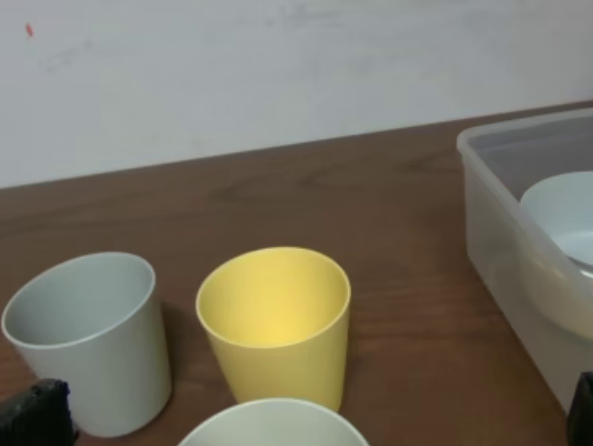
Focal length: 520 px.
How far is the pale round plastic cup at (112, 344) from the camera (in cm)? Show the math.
Actual size ≈ 10.1 cm
Edges: (52, 268), (162, 408)
Size in the image = √((162 − 52)² + (408 − 268)²) = 178 px
Distance from the camera = focal length × actual size / size in the image = 520 × 10.1 / 178 = 29.5 cm
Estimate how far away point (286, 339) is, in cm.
31.2
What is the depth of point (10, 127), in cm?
54.9
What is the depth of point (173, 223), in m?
0.483
